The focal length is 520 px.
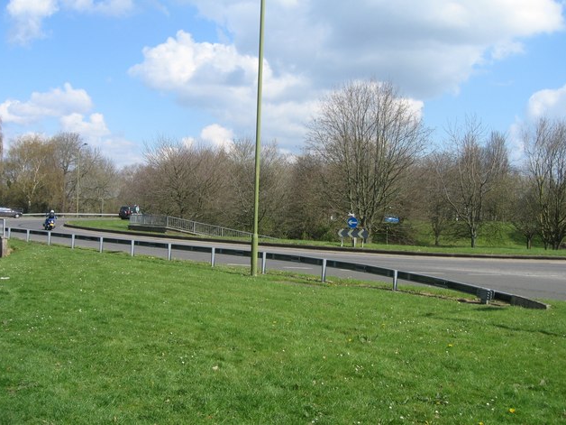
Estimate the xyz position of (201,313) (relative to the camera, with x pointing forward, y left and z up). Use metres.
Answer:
(8.24, 1.28, -1.58)

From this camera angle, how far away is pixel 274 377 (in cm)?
545

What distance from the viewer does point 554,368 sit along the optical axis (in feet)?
19.7

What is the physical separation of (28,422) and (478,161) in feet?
152

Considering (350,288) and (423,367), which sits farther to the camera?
(350,288)

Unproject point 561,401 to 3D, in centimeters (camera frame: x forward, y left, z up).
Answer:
(496, -263, -178)

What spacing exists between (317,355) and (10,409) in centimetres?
328

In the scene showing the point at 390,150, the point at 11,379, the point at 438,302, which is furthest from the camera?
the point at 390,150

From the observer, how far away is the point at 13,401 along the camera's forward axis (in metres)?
4.66

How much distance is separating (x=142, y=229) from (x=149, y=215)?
4.61ft

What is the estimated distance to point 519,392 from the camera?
17.0 ft

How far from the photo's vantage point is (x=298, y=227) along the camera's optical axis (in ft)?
169

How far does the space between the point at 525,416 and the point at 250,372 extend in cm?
269

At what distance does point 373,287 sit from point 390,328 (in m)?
5.82

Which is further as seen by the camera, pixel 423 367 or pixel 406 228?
pixel 406 228

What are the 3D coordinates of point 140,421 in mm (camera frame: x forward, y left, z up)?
(4322, 1176, -1721)

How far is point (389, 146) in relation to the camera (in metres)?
40.6

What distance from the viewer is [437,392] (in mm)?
5158

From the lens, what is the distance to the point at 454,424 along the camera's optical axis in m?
4.39

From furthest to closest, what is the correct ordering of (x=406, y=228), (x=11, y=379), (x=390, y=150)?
1. (x=406, y=228)
2. (x=390, y=150)
3. (x=11, y=379)

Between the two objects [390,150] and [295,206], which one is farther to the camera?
[295,206]

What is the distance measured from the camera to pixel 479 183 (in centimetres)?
4553

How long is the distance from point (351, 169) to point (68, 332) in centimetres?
3586
